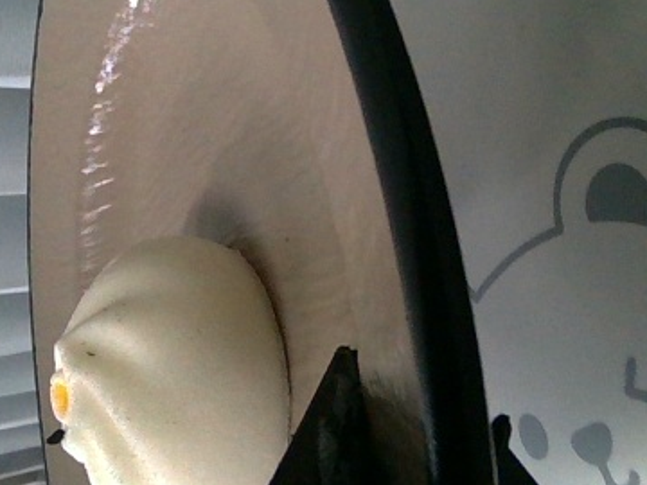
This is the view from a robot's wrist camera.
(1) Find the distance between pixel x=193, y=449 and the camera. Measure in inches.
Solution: Roughly 5.2 in.
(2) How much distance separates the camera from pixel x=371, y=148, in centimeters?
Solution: Maybe 6.6 cm.
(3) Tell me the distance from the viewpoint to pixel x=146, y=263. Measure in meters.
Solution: Around 0.146 m.
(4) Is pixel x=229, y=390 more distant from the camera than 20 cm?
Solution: no
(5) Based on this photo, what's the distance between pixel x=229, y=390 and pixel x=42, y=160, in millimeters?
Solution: Somewhere around 145 mm.
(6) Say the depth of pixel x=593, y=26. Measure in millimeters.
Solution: Depth: 141 mm.
